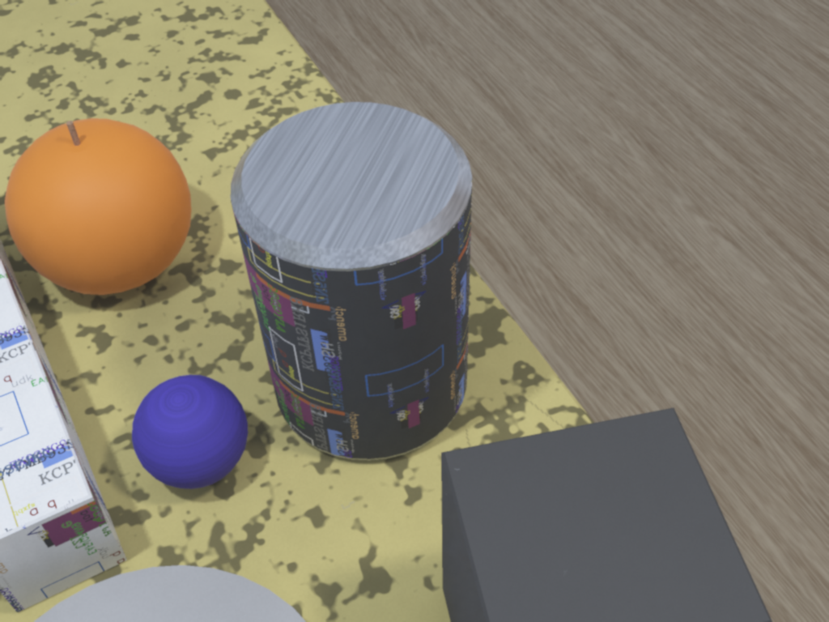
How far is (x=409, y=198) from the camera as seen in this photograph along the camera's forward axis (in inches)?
11.41

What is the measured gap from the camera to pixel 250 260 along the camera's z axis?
0.981 feet

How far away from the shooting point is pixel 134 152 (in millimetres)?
380

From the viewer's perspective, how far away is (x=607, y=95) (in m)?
1.533

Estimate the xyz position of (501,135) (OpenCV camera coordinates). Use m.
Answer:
(0.131, -0.263, 1.477)

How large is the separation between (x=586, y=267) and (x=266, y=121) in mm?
866

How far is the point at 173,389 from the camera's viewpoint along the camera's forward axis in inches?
13.16

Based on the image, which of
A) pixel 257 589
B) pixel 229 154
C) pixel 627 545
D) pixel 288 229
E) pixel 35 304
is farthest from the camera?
pixel 229 154

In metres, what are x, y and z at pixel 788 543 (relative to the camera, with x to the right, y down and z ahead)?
(0.394, 0.245, 1.038)

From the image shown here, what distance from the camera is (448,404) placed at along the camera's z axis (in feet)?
1.162

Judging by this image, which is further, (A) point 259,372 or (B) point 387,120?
(A) point 259,372

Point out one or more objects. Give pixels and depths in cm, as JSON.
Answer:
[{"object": "can", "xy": [359, 274], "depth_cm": 28.0}]

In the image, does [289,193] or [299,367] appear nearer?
[289,193]

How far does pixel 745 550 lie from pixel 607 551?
869 mm

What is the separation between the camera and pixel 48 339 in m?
0.401

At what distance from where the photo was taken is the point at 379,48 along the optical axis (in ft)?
5.342

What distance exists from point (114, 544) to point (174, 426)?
4.4cm

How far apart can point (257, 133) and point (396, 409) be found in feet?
0.668
